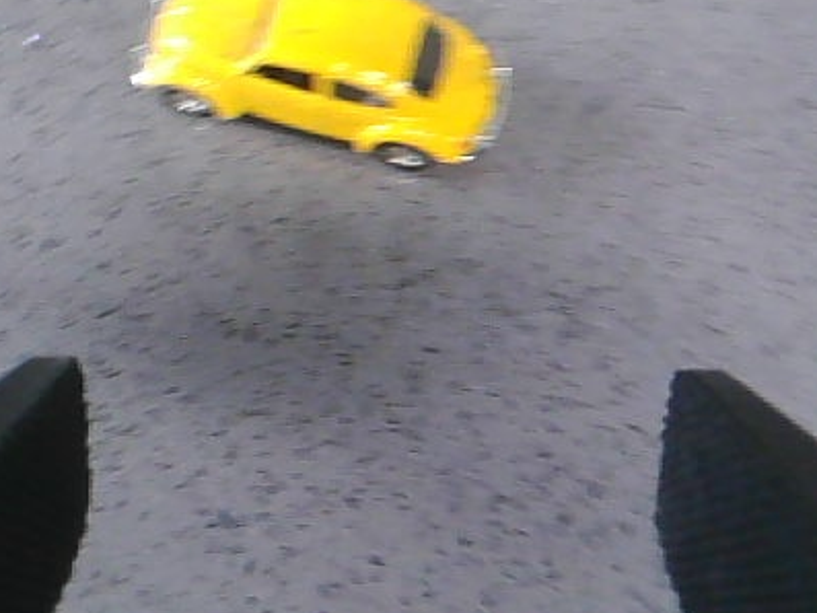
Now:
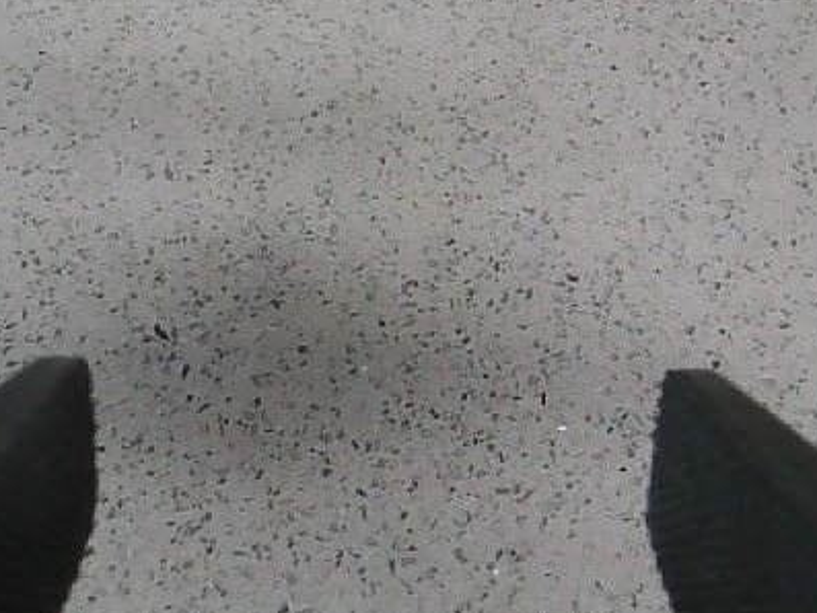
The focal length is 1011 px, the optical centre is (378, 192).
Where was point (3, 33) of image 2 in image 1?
[92, 156]
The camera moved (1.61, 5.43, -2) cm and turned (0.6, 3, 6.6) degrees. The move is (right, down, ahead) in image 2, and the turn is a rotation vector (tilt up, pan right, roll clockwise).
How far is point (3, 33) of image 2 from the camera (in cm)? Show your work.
Same point in image 1: (92, 156)
Lens distortion: small
Corrected for the turn = (92, 156) rotated by (-0.6, -3, -6.6) degrees = (32, 203)
Shift in y = 203 - 33 = 170 px
Pixels from centre = 203 - 192 = 11 px
Depth = (focal length · move down - pixels from centre · move ahead) / shift = (1011 · 5.43 - 11 · (-2)) / 170 = (5489.73 - (-22)) / 170 = 5511.73 / 170 = 32.4 cm
